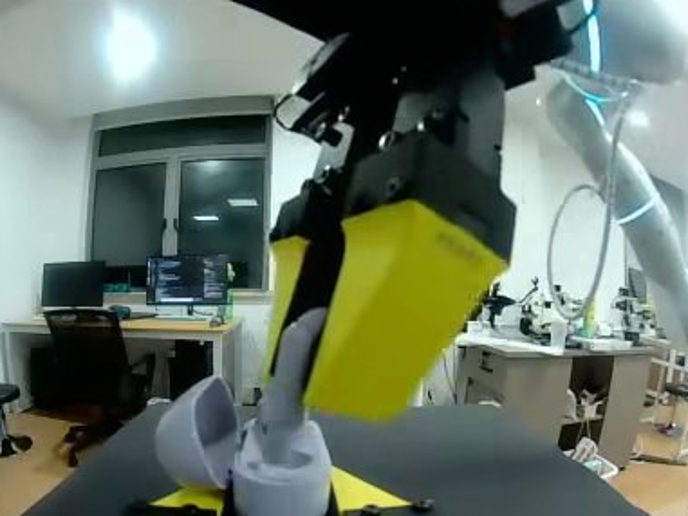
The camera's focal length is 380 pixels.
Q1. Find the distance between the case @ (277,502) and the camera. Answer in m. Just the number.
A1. 0.069

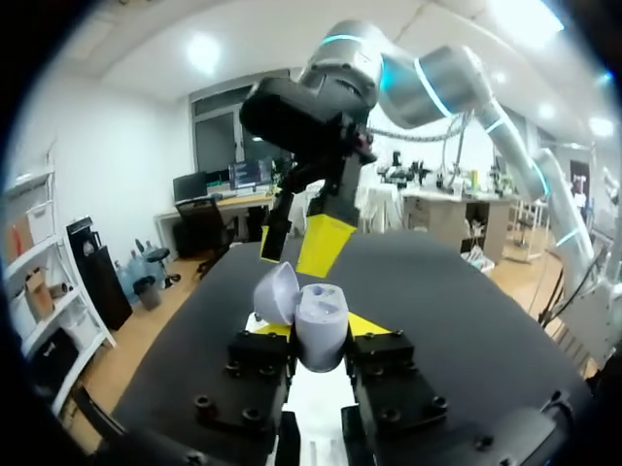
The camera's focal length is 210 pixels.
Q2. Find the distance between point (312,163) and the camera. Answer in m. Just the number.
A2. 0.183

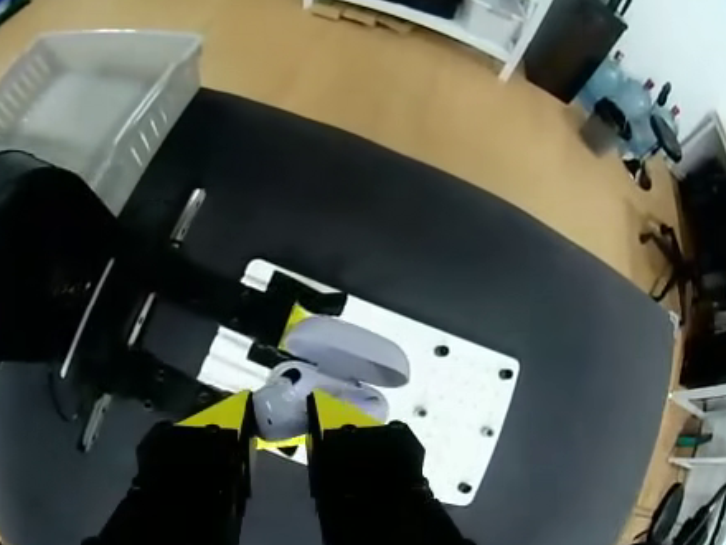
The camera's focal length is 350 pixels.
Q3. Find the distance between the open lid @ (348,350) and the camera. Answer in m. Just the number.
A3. 0.122

